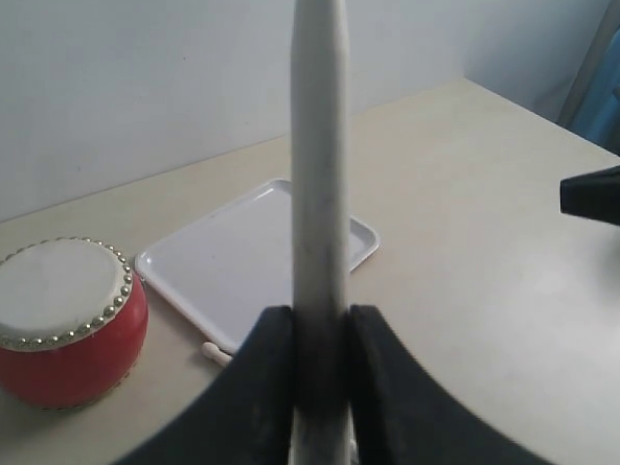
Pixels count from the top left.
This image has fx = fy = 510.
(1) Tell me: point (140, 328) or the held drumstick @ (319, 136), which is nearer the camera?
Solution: The held drumstick @ (319, 136)
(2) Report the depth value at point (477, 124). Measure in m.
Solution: ~0.930 meters
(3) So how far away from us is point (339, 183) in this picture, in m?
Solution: ~0.108 meters
